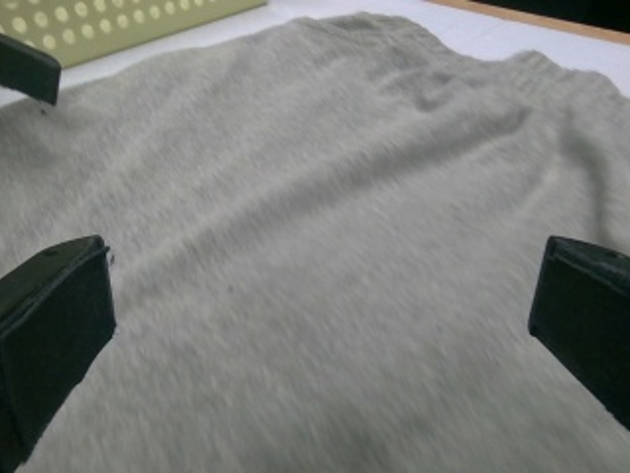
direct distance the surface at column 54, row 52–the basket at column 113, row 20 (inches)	2
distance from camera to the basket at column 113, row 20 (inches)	13
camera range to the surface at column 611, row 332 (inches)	3
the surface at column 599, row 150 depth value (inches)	10
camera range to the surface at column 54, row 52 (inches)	12
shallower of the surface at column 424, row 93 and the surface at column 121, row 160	surface at column 121, row 160
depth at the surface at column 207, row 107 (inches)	10
